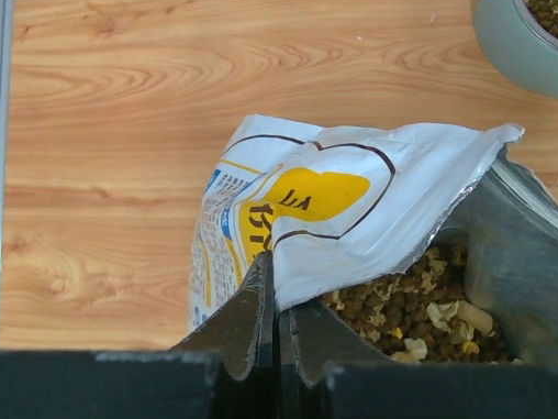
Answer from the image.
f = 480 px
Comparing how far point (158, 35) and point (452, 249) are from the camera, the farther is point (158, 35).
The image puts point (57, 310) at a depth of 0.463 m.
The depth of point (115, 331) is 0.450 m.
